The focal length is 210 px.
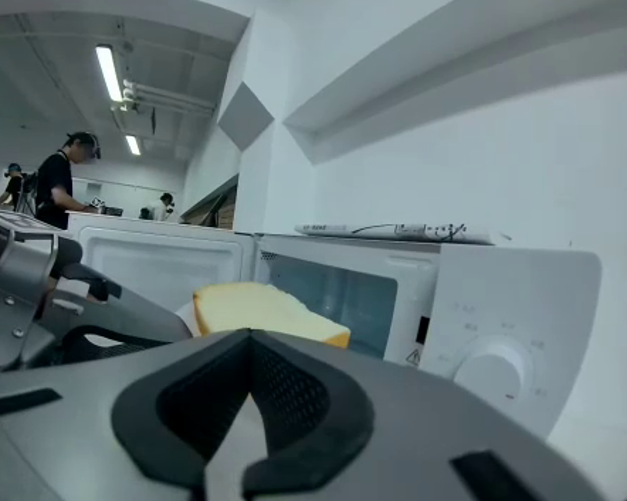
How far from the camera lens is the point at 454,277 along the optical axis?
137 millimetres

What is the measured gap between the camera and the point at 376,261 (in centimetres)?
21.4

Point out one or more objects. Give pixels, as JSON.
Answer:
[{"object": "bread", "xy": [265, 314]}]

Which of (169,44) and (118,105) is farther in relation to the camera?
(118,105)

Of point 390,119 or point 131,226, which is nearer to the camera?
point 131,226

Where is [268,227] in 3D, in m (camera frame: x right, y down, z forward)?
(-0.160, -0.082, 0.763)

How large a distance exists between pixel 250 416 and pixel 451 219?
0.533m

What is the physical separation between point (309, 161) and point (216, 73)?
264.7 cm

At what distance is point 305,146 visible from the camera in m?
0.833

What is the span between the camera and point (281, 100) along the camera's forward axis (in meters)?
0.755

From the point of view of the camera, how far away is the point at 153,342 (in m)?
0.111

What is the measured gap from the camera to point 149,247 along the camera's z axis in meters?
0.302

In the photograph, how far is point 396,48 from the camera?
39.8 centimetres

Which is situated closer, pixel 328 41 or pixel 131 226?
pixel 131 226

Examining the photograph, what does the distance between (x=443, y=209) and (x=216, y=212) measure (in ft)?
4.030

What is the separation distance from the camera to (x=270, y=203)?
0.759m

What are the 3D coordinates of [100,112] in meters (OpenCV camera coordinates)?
(-3.779, -2.539, 2.171)

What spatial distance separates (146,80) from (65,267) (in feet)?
12.129
